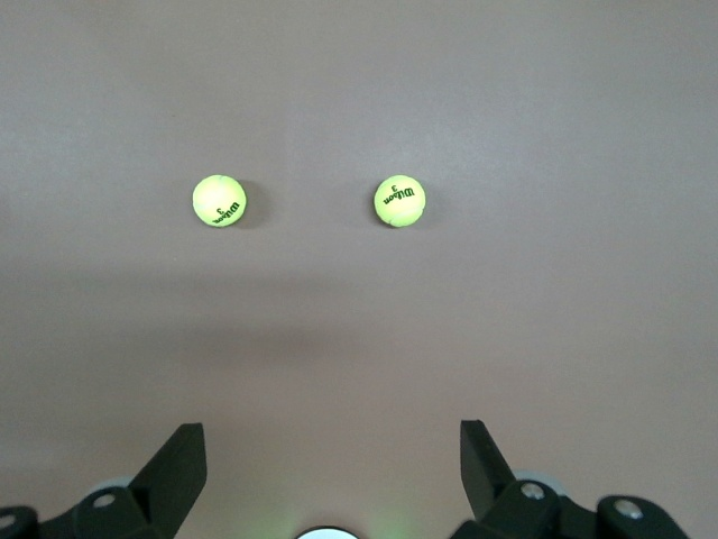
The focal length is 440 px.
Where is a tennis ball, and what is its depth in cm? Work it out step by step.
Position in the image: (218, 197)
Edges: (193, 201), (246, 201)
Size in the image = 246 - 193 = 53 px
True size: about 6.6 cm
Distance = focal length * true size / size in the image = 440 * 6.6 / 53 = 54.8 cm
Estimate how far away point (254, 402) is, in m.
0.658
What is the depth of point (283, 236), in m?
0.623
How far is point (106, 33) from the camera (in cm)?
58.0
